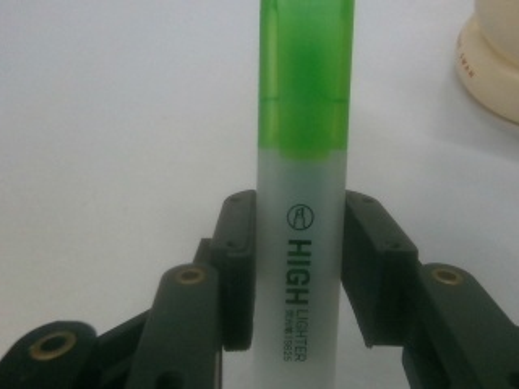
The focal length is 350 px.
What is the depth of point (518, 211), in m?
0.175
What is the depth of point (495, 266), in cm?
16.4
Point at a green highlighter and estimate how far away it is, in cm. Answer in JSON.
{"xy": [304, 162], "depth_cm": 8.5}
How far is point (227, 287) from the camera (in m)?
0.073
